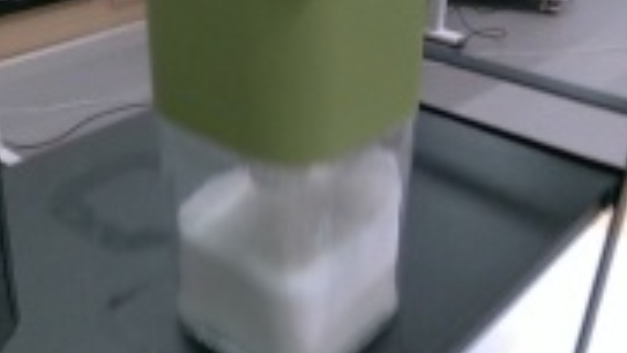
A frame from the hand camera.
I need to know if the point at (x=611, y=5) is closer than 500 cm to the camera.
Yes
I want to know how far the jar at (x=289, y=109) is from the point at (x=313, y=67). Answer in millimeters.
About 11 mm.
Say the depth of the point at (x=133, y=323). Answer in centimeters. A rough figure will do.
24 cm or so.
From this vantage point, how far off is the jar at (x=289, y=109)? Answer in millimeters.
The depth is 171 mm.
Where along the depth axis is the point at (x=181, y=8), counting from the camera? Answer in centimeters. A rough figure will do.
I'd estimate 18 cm.
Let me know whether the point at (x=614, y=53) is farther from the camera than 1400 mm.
Yes
